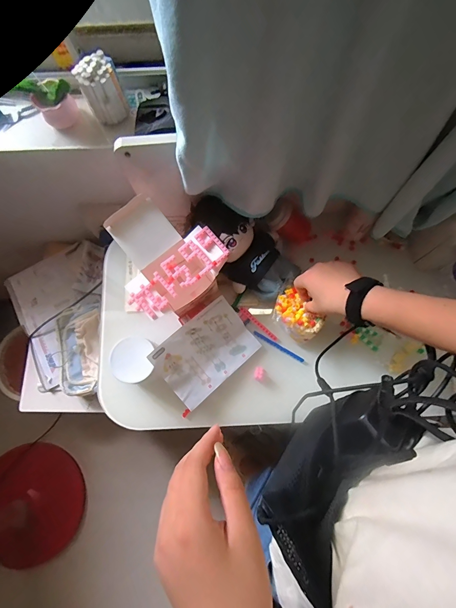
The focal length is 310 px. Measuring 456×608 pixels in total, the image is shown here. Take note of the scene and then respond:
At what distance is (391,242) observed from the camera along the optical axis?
60.9 centimetres

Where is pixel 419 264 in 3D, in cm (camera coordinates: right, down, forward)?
(38.1, -7.8, 61.9)

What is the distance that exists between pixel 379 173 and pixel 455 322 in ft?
0.75

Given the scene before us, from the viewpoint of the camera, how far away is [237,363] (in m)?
0.56

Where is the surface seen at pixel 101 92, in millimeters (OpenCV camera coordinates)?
(-182, -303, 447)

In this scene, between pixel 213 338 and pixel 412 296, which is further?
pixel 213 338

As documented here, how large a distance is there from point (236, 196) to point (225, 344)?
251mm

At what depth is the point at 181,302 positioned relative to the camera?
60.7 cm

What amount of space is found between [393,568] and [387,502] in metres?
0.05

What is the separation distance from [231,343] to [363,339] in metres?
0.24

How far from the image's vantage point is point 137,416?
1.816 feet

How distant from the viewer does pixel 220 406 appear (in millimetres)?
560

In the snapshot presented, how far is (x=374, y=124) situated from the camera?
0.38 metres

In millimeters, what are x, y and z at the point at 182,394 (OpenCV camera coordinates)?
(-76, 151, 520)

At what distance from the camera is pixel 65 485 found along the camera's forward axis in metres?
1.19

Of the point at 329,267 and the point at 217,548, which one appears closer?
the point at 217,548

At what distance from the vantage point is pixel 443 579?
0.17 metres

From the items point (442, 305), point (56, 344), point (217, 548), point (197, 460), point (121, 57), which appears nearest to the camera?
point (217, 548)

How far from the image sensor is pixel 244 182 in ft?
1.51

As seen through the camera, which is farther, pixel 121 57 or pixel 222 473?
pixel 121 57

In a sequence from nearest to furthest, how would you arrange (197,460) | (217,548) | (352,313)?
(217,548), (197,460), (352,313)

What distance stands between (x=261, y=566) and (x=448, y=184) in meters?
0.53

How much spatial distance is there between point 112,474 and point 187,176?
122.8 centimetres
